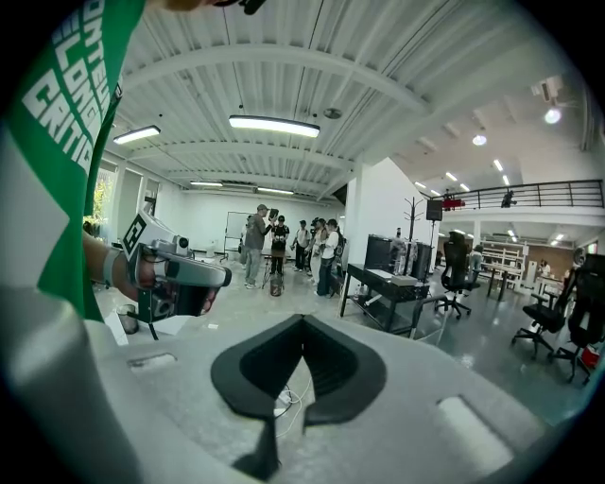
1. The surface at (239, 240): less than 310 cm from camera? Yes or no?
no
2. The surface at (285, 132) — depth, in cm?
That's 202 cm.
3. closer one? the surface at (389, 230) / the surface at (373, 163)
The surface at (373, 163) is closer.
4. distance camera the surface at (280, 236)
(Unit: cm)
I'd estimate 352 cm.
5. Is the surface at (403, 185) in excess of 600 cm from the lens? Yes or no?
no
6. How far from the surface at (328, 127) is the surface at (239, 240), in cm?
Straight line: 409 cm.
